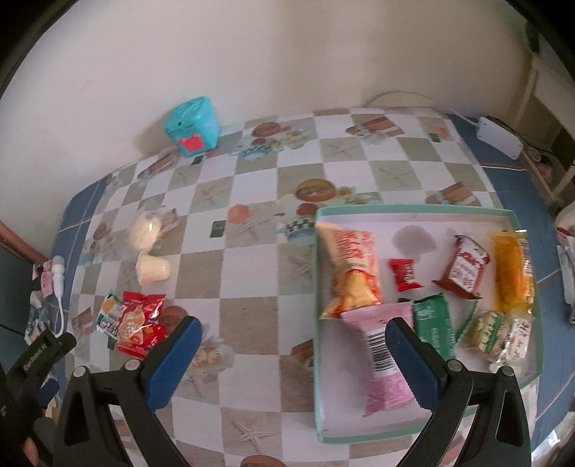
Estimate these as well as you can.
1. What's the distance from my viewpoint to point column 301, row 275? [centimetres]
23.7 cm
2. Depth-wise, point column 442, row 253 or point column 310, row 72: which comes first?
point column 442, row 253
3. Can you tell if point column 307, row 373 is more than 10 cm away from the camera?
yes
4. How much distance lies between point column 442, row 253 and point column 369, row 250, point to point? [centimetres]
10.4 cm
5. what is distance of point column 402, row 293 to the camera
[centimetres]
20.7 cm
6. distance camera point column 369, row 250
[centimetres]
20.3 cm
